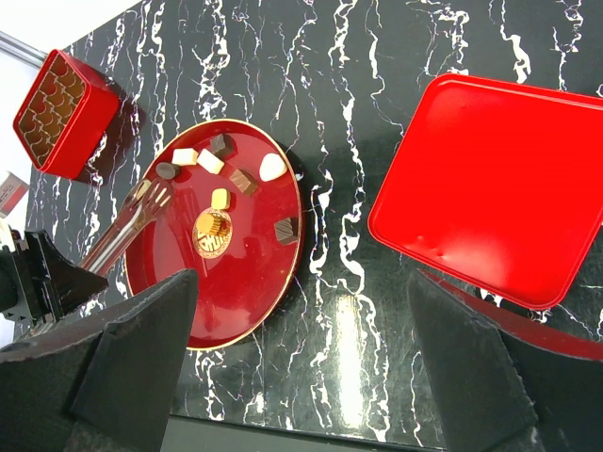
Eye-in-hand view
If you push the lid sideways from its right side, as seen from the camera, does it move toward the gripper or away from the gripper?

Toward the gripper.

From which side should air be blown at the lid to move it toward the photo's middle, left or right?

Right.

